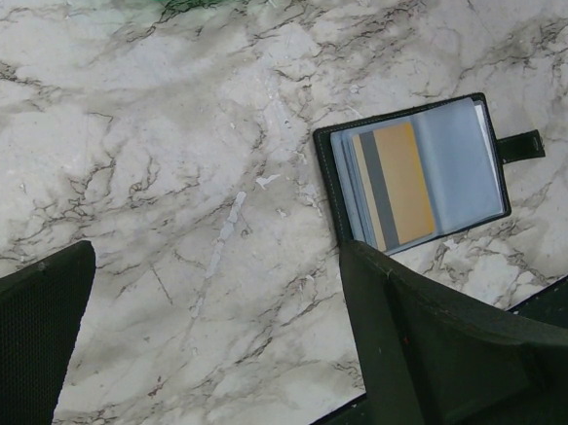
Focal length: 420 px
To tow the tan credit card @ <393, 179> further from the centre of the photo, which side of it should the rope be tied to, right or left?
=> Right
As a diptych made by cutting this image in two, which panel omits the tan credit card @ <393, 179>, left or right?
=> Left
